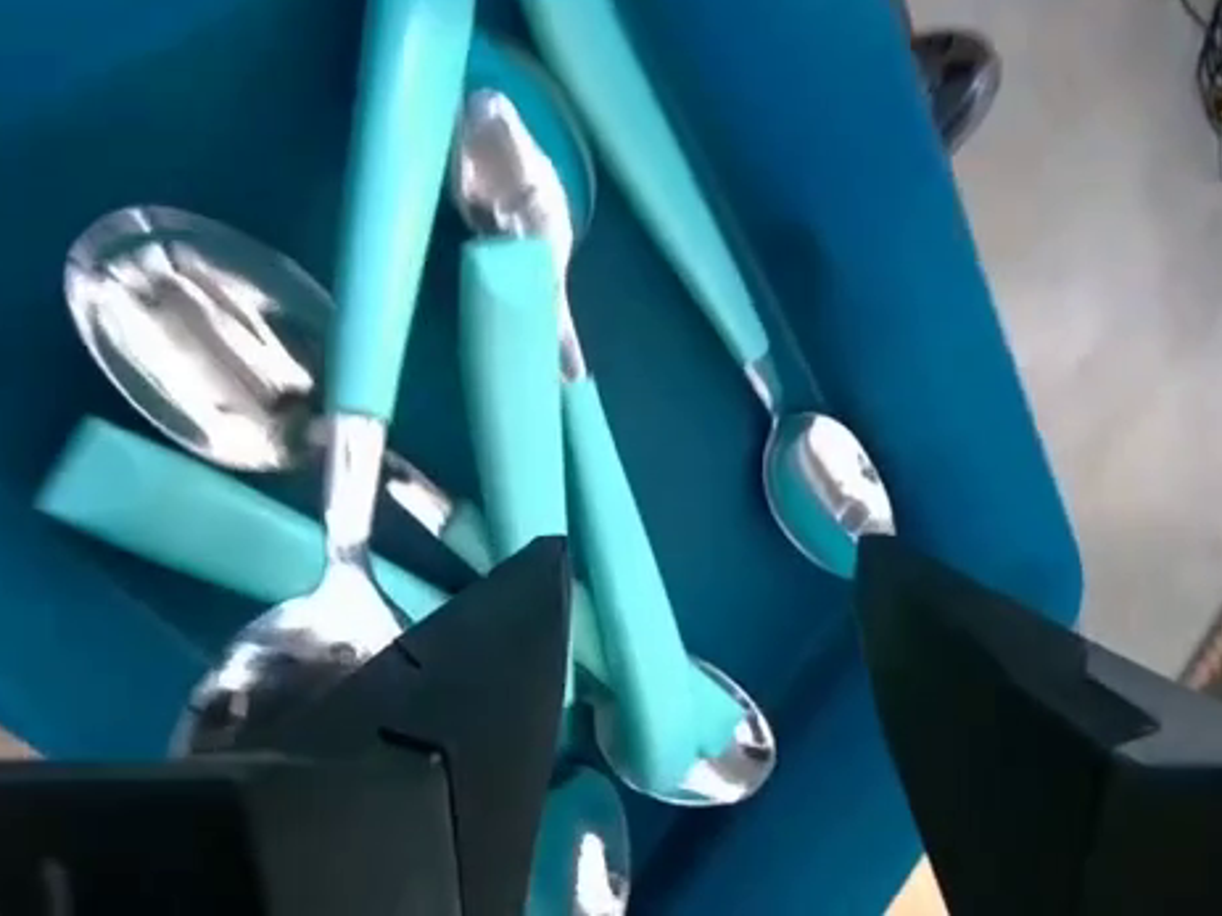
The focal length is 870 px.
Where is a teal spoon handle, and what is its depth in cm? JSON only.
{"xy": [420, 9], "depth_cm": 15.9}
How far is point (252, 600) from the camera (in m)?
0.177
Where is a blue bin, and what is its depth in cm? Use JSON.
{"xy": [43, 96], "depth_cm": 14.4}
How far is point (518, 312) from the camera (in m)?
0.168
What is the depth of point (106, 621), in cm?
16.3
